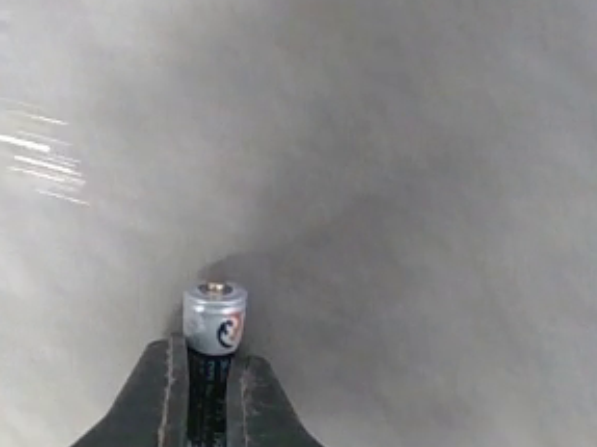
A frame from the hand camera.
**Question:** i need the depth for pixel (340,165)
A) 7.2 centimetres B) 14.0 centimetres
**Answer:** B

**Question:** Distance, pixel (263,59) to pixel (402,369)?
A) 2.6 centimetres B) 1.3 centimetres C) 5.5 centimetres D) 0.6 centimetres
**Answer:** C

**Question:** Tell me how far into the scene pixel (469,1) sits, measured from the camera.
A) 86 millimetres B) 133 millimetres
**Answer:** B

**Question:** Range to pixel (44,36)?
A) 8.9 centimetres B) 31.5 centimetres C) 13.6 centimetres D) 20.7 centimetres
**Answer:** C

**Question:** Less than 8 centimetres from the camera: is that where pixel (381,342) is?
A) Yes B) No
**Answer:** B

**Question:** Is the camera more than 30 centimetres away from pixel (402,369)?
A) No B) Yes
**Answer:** A

